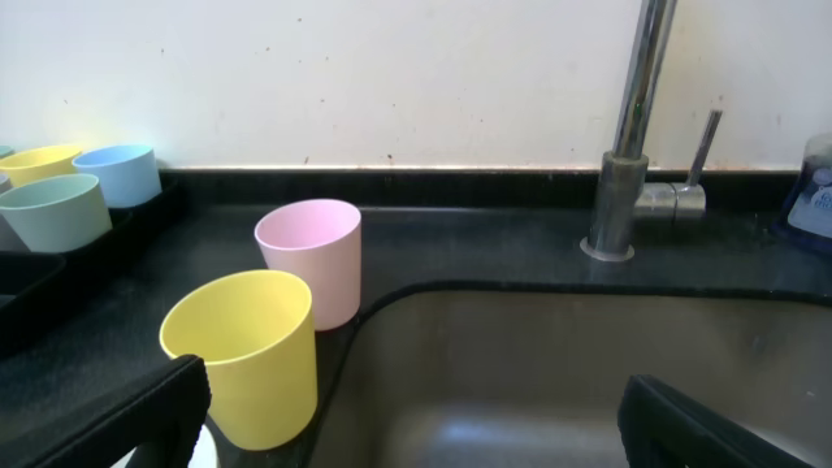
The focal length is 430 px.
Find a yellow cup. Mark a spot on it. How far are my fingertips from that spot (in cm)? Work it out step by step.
Where the fingertips would meet: at (415, 389), depth ≈ 9.7 cm
Yellow cup: at (241, 324), depth ≈ 25.9 cm
Ahead = object depth - fingertip depth = 25.9 - 9.7 = 16.2 cm
Right of the fingertips ≈ -10.6 cm
Down from the fingertips ≈ 1.8 cm
Distance = √(ahead² + right² + down²) = √(16.2² + (-10.6)² + 1.8²) = 19.4 cm
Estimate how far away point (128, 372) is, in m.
0.30
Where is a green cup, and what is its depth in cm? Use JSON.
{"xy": [53, 209], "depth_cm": 35.5}
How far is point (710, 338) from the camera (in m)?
0.37
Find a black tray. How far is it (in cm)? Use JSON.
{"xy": [50, 281], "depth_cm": 33.7}
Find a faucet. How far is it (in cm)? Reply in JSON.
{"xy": [631, 199], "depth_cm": 36.5}
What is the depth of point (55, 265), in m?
0.36
